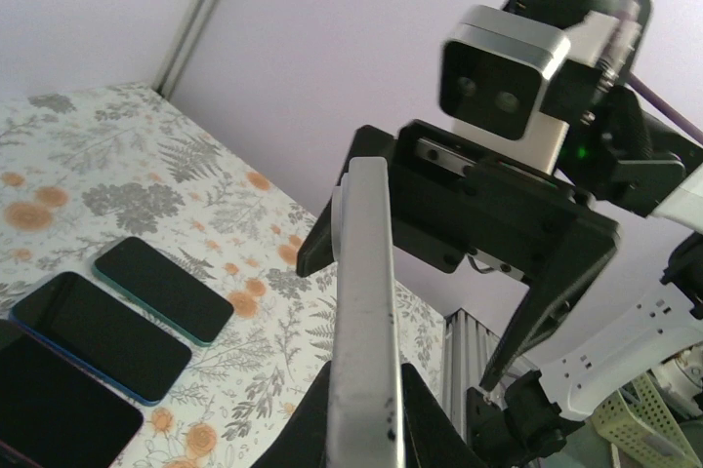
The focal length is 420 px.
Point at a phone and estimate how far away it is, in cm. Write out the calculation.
Location: (132, 267)
Edges: (108, 251), (221, 327)
Size in pixels = √((221 - 108)² + (327 - 251)²) = 136 px
Real size ≈ 14.4 cm
Distance = focal length × real size / size in pixels = 420 × 14.4 / 136 = 44.5 cm
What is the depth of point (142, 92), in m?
0.719
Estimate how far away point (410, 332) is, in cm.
71.0
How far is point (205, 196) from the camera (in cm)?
62.8
